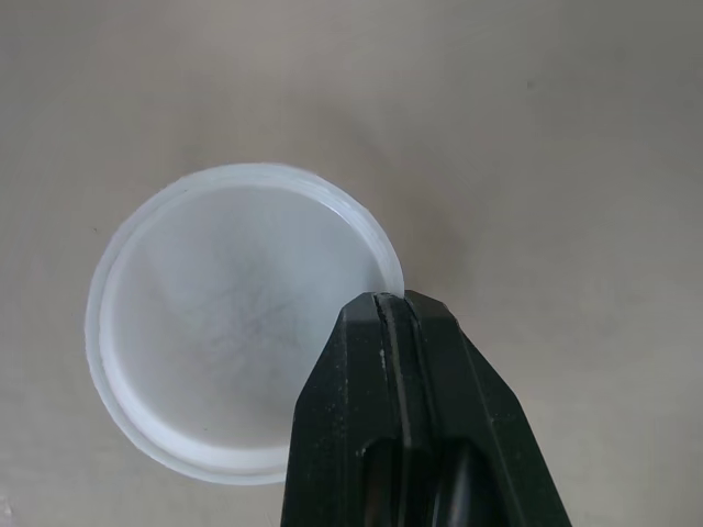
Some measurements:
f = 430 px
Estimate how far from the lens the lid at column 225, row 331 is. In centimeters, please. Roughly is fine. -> about 10cm
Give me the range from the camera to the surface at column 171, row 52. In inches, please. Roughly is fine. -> about 4in
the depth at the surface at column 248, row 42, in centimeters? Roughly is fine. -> about 11cm
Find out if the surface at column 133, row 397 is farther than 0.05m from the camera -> yes
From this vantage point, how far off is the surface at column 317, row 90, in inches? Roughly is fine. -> about 4in
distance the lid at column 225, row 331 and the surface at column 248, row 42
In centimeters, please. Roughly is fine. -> about 7cm
